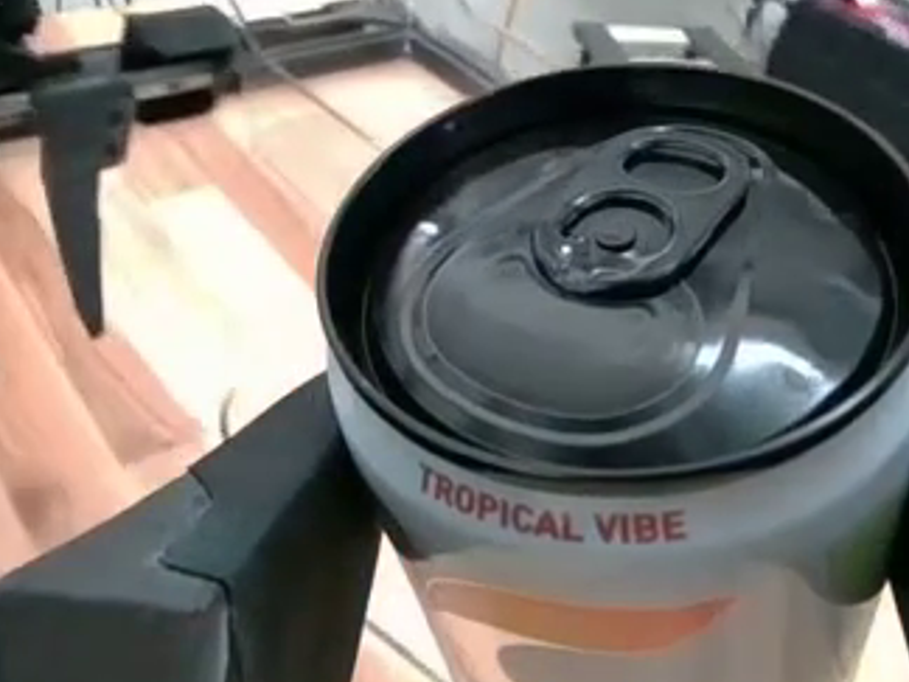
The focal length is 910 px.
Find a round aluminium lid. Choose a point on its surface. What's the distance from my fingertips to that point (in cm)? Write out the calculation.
Where the fingertips would meet: at (595, 404), depth: about 10.9 cm
Round aluminium lid: at (627, 296), depth: about 8.0 cm
Ahead = object depth - fingertip depth = 8.0 - 10.9 = -2.9 cm
Right of the fingertips: about 0.0 cm
Down from the fingertips: about -1.4 cm
Straight-line distance = sqrt(ahead^2 + right^2 + down^2) = sqrt((-2.9)^2 + 0.0^2 + (-1.4)^2) = 3.2 cm
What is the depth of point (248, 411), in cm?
43.6
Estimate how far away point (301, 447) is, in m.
0.080
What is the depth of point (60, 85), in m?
0.293
